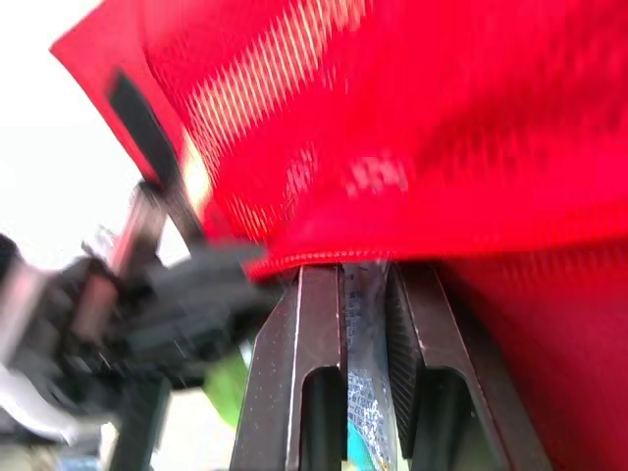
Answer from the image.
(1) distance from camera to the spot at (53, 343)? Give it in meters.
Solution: 0.110 meters
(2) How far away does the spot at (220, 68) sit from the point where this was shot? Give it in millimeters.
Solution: 105 millimeters
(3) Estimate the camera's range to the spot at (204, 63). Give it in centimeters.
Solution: 10.7 centimeters
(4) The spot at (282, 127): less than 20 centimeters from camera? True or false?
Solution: true
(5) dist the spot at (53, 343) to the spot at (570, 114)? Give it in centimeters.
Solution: 13.6 centimeters
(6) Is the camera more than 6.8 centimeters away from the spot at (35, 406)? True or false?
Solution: true
